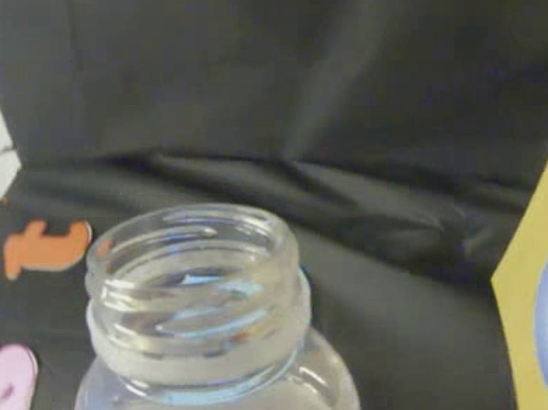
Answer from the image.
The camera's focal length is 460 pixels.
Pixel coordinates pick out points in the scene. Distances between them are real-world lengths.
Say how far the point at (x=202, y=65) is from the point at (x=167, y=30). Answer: 14.5 centimeters
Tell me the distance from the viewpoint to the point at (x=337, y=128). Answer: 112.2 centimeters
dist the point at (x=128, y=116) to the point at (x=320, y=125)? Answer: 55.7 centimeters
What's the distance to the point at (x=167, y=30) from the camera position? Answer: 109.7 centimeters
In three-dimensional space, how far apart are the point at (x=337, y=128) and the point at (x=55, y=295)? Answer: 82.4 centimeters
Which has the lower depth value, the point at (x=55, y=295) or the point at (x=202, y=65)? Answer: The point at (x=55, y=295)
